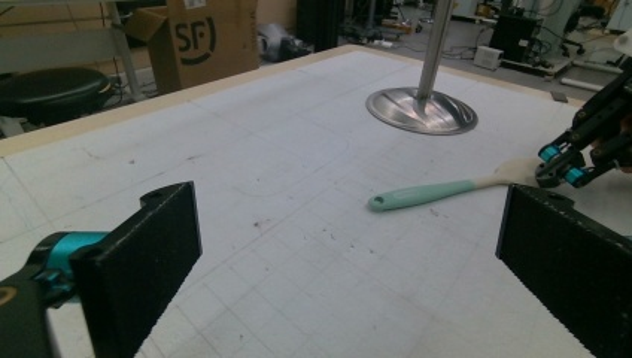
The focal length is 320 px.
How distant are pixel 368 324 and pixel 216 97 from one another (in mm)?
372

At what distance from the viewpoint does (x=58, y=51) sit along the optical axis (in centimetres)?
154.8

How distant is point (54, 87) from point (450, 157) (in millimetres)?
1133

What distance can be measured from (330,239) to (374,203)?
55 millimetres

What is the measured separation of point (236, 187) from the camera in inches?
11.47

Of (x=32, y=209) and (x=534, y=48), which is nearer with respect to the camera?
(x=32, y=209)

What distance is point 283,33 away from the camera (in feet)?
8.203

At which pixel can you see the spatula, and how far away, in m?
(433, 194), 0.290 m

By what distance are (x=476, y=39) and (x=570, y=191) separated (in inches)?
153.85

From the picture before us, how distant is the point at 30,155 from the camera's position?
31.7cm

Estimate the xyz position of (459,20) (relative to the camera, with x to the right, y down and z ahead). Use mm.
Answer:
(1889, -2093, 4231)

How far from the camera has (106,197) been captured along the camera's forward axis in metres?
0.272

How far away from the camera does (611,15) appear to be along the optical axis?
11.215 ft

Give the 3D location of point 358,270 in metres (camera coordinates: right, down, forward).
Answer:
(0.029, 0.063, 0.223)

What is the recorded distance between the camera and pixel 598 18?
11.501 ft

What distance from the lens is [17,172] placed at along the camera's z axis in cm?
29.5

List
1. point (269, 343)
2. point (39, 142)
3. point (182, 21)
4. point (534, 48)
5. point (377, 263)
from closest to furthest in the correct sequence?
1. point (269, 343)
2. point (377, 263)
3. point (39, 142)
4. point (182, 21)
5. point (534, 48)

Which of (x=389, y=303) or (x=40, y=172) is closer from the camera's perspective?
(x=389, y=303)
